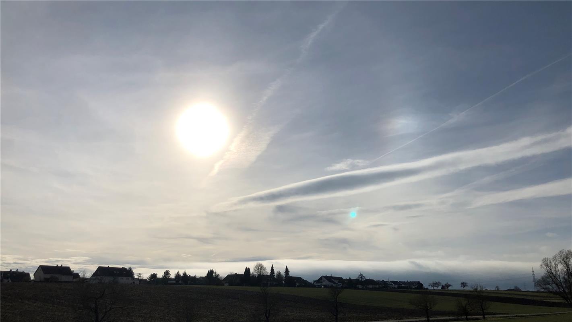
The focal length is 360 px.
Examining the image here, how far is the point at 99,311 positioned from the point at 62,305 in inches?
608

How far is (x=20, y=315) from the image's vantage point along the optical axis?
2261 inches

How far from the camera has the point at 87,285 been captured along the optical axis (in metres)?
51.5

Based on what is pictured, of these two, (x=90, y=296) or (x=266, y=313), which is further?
(x=266, y=313)

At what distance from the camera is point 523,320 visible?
59.7 meters

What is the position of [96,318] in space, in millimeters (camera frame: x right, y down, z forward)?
(-24760, 20572, 47500)

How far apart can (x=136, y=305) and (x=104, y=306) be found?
25.4m

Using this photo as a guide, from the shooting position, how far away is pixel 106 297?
59.6 m

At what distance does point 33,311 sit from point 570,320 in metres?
84.4

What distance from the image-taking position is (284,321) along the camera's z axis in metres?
76.1

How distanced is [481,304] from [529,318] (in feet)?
43.1

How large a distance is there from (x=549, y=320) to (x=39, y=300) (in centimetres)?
8895

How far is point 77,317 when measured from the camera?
56062mm

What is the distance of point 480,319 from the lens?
7525 centimetres

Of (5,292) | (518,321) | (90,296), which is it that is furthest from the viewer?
(5,292)

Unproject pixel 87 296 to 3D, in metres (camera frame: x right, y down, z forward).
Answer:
(-26.67, 18.19, 48.88)

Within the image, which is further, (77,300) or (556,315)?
(556,315)

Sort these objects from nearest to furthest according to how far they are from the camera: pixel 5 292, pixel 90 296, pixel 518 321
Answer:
pixel 90 296, pixel 518 321, pixel 5 292

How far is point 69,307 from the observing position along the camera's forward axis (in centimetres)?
6556

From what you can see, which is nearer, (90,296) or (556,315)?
(90,296)

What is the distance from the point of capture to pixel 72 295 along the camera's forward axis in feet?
234

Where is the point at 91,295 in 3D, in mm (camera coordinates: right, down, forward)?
(-27147, 18783, 50781)

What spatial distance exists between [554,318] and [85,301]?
7463 centimetres
